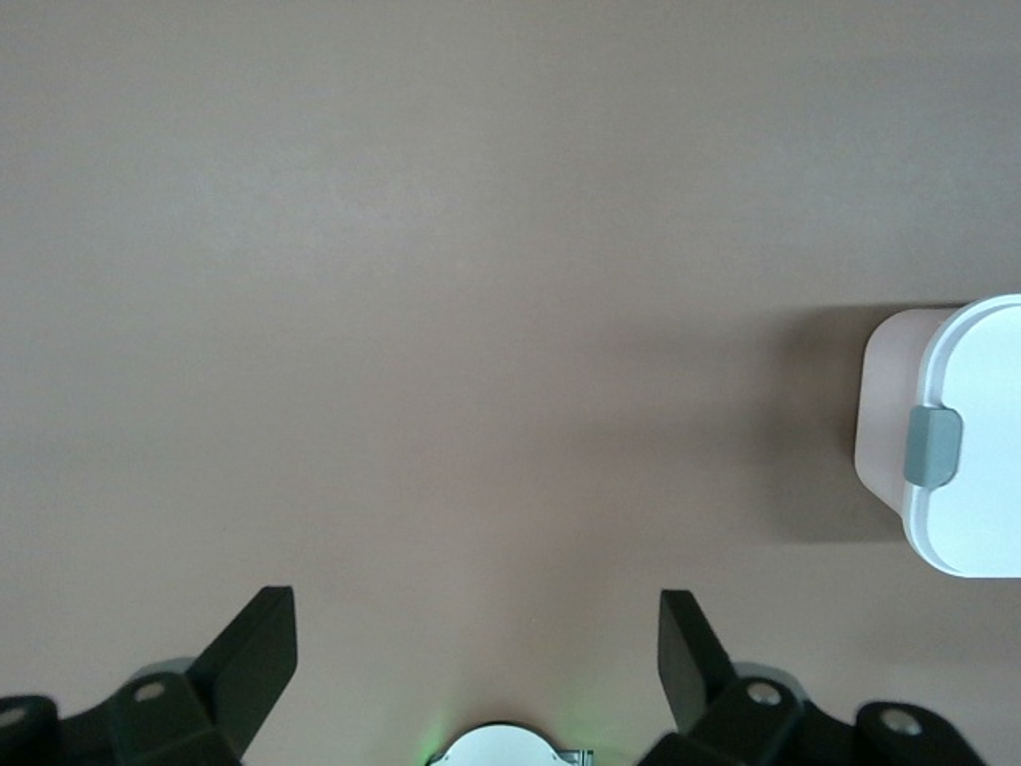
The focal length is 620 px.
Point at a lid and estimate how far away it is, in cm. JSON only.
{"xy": [962, 463], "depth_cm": 49.1}
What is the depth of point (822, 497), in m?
0.663
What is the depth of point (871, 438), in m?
0.597
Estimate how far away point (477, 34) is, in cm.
57.0
